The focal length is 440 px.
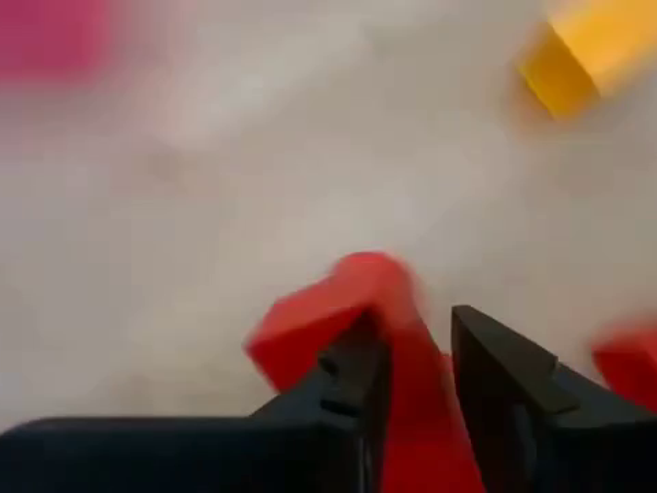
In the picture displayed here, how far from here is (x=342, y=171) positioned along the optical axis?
0.177 metres

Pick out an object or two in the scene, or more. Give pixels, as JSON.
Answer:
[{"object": "red block", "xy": [331, 308]}]

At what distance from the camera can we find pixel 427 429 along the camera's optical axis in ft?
0.333

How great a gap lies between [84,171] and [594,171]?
203 mm

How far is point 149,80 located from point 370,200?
100 millimetres

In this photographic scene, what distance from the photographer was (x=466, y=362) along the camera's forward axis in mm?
87

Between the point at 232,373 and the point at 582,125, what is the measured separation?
0.564ft

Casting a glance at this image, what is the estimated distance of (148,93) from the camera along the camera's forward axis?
183mm

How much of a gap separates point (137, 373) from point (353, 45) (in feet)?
0.503

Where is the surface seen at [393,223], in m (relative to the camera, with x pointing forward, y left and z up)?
(0.173, -0.026, 0.009)

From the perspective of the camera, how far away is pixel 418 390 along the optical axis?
3.91 inches

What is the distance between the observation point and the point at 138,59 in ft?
0.607

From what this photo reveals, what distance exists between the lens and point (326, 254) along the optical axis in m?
0.174

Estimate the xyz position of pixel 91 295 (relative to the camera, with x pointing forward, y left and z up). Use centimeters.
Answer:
(17.6, 8.9, -1.8)

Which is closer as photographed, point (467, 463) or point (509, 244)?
point (467, 463)

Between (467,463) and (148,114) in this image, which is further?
(148,114)

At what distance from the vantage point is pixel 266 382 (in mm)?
170
